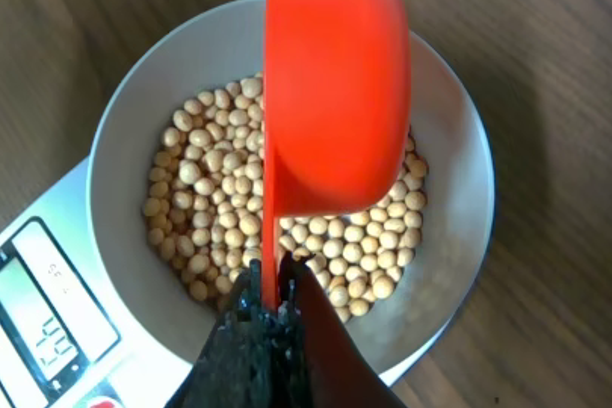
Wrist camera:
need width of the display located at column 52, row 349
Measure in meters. Side to side, the width of the display located at column 52, row 349 is about 0.017 m.
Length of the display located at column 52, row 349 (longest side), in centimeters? Measured end to end, the display located at column 52, row 349 is approximately 5.1 cm.
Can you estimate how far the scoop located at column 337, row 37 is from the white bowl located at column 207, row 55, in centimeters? The straight-line distance between the white bowl located at column 207, row 55 and the scoop located at column 337, row 37 is 8.9 cm.
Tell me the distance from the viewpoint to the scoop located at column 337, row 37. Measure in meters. From the viewpoint of this photo, the scoop located at column 337, row 37 is 0.094 m away.
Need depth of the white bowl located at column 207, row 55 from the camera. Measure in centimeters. Looking through the camera, the white bowl located at column 207, row 55 is about 17.5 cm away.
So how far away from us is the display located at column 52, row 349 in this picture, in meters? In this image, the depth of the display located at column 52, row 349 is roughly 0.203 m.
